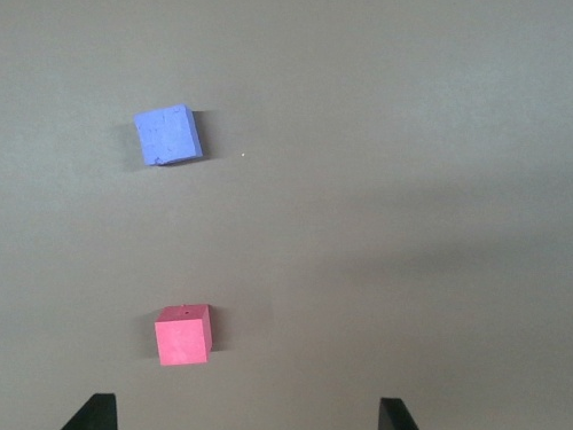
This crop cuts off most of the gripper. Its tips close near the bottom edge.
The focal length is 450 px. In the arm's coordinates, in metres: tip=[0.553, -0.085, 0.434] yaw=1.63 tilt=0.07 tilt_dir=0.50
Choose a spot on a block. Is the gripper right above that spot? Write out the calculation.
Block: pixel (166, 130)
Going straight down, the gripper lands at: (258, 251)
Error right in the picture ≈ -0.102 m
Error up in the picture ≈ 0.152 m
Picture right, in the arm's axes = (cos(yaw), sin(yaw)) = (cos(1.63), sin(1.63)) = (-0.059, 0.998)
Picture up, in the arm's axes = (-sin(yaw), cos(yaw)) = (-0.998, -0.059)
Move = error right · picture right + error up · picture up = -0.102 · (-0.059, 0.998) + 0.152 · (-0.998, -0.059) = (-0.146, -0.111) m
Target = tip + move = (0.553, -0.085) + (-0.146, -0.111) = (0.407, -0.196) m
Length of the move = √((-0.146)² + (-0.111)²) = 0.183 m
Lined up (within 0.02 m)? 0.183 ≥ 0.02, so no
